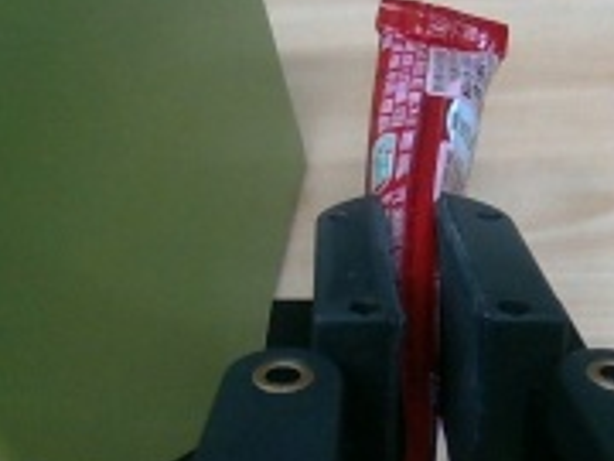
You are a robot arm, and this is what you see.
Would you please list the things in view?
Gripper jaws, red packet, green panel-like object, wood-grain surface.

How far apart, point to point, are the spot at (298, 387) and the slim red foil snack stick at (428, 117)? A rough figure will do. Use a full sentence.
The distance from the spot at (298, 387) to the slim red foil snack stick at (428, 117) is 6 centimetres.

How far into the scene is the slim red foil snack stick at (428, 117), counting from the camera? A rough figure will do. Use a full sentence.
The distance between the lens and the slim red foil snack stick at (428, 117) is 12 centimetres.

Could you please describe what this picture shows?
A dark gripper is holding a slim red wrapped packet above a light wood-grain surface, with a large green object on the left.

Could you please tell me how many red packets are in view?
There is one red packet.

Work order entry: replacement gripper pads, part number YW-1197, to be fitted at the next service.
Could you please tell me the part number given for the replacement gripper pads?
The part number is YW-1197.

